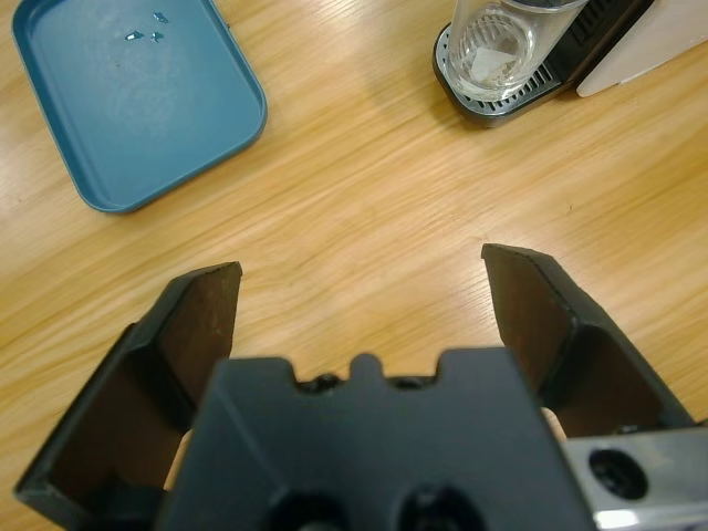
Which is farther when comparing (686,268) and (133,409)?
(686,268)

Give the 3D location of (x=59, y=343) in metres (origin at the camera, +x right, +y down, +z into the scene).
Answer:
(-0.249, 0.047, 0.267)

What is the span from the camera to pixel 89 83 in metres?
0.28

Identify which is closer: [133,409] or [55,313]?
[133,409]

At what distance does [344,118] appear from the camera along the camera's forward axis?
0.27 metres

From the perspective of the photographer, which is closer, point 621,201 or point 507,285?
point 507,285

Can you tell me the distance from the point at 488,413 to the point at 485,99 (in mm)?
256

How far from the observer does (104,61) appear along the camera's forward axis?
0.28 m

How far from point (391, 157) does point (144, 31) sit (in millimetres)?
242

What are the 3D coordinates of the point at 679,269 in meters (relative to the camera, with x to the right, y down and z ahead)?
(0.250, -0.014, 0.254)

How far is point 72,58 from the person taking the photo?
0.28m

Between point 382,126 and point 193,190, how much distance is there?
0.16m

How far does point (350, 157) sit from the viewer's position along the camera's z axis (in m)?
0.27

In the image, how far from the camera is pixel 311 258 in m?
0.27

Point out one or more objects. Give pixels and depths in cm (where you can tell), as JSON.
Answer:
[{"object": "blue tray", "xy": [122, 100], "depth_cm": 27.5}, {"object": "glass", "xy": [495, 44]}]

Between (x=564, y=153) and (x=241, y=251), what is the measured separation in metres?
0.27

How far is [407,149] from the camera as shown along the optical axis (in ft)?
0.88

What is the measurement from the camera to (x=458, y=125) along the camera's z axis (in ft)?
0.88
